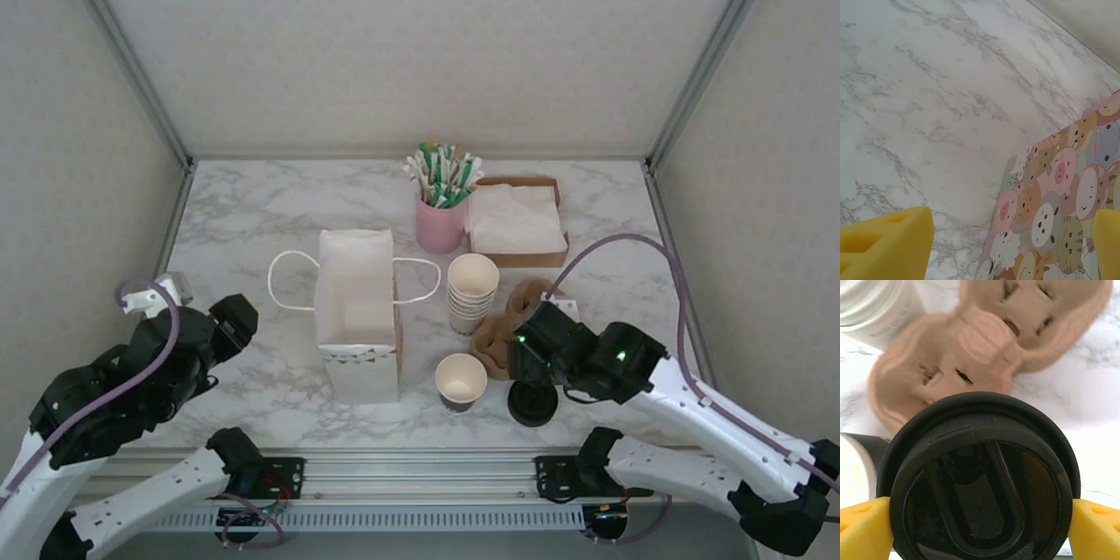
The image puts the white paper bag at (x=1075, y=208) at a depth of 24.2 cm.
The sideways correction needed to align the end effector with the white paper bag at (x=1075, y=208) is 6.1 cm right.
